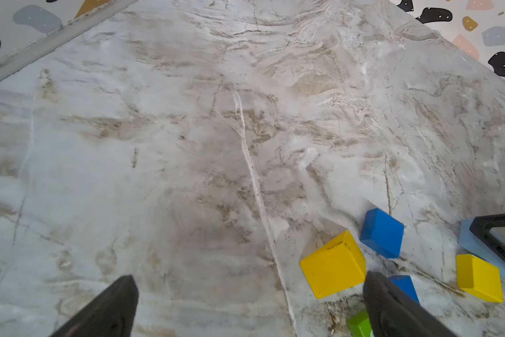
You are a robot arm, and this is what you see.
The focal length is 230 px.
The hand-frame displacement from the fingertips to the green wooden block at (359, 331) is 81 millimeters right, 97 millimeters down and 38 millimeters forward.
For the fingertips to be even with the larger yellow wooden block at (332, 266), the arm must advance 64 millimeters.
Taken left-right from the claw, the larger yellow wooden block at (332, 266) is located 64 millimeters right.
